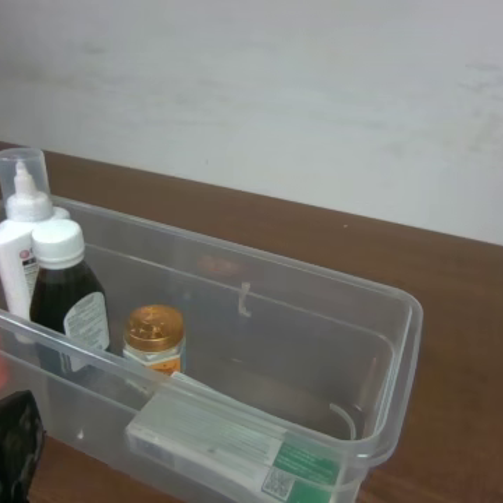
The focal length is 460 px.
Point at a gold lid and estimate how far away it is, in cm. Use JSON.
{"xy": [154, 333], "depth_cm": 30.6}
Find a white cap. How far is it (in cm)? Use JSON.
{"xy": [57, 236], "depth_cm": 28.1}
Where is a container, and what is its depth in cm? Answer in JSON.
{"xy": [302, 340], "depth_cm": 30.9}
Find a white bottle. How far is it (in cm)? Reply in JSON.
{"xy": [20, 161], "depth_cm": 30.4}
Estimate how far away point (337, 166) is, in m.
0.613
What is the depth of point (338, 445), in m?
0.185
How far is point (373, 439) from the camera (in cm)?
18.8
